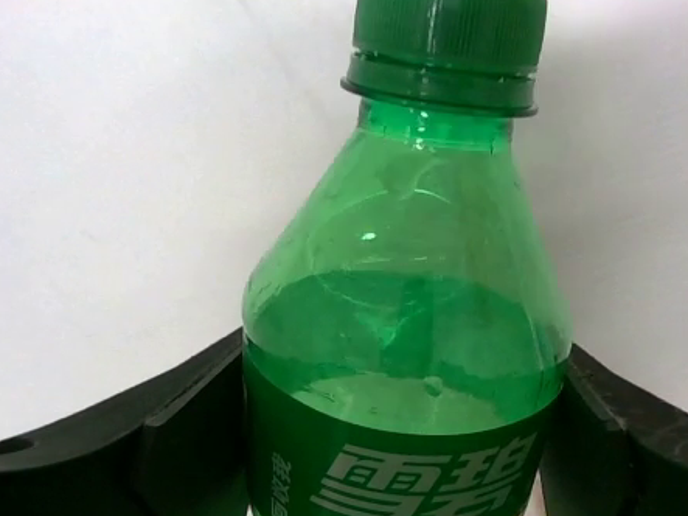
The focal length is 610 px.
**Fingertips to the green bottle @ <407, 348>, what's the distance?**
The green bottle @ <407, 348> is located 55mm from the end effector's fingertips.

